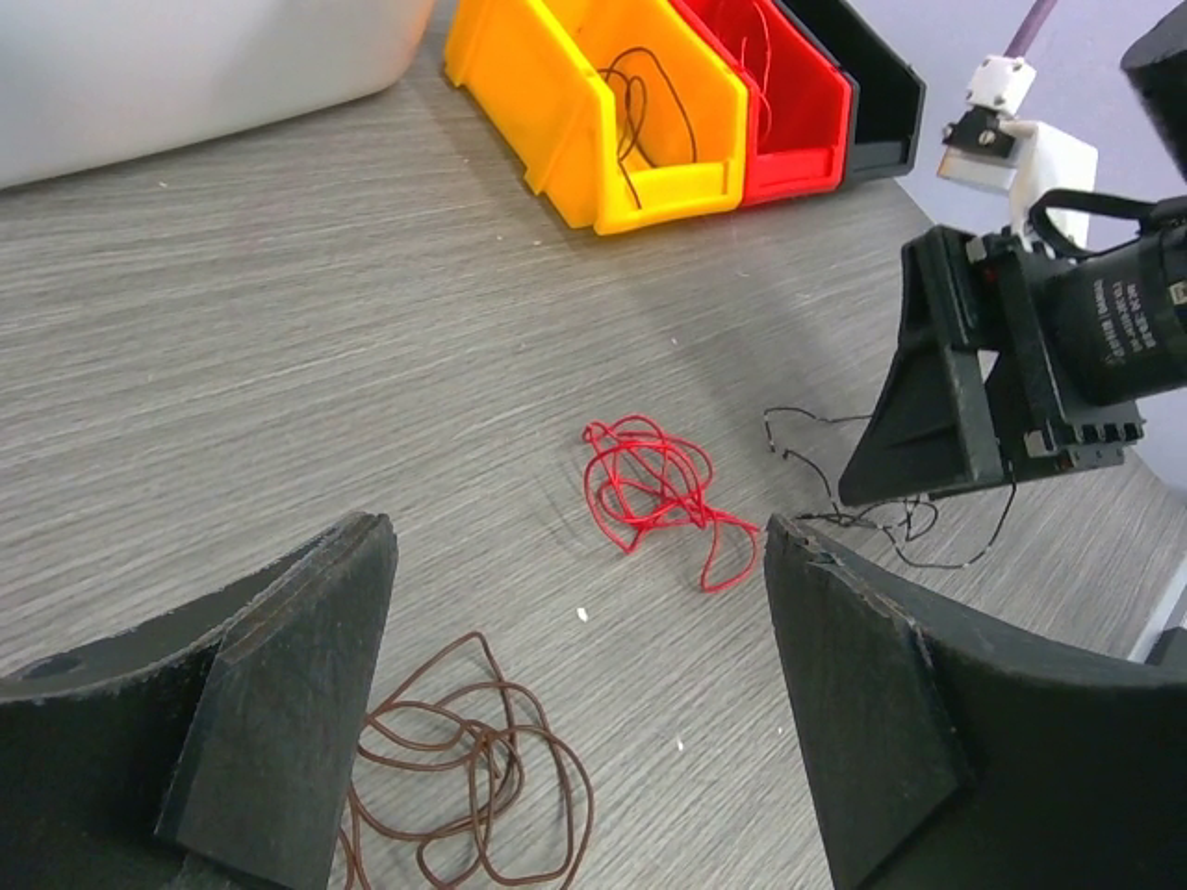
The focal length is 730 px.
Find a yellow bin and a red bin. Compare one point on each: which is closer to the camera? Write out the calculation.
Yellow bin: pixel (627, 88), depth: about 45.5 cm
Red bin: pixel (802, 101), depth: about 50.5 cm
Depths: 45.5 < 50.5
Answer: yellow bin
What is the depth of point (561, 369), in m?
0.35
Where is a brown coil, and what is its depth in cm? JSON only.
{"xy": [488, 746], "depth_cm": 24.0}
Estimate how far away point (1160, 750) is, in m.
0.05
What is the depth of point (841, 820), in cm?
10.7
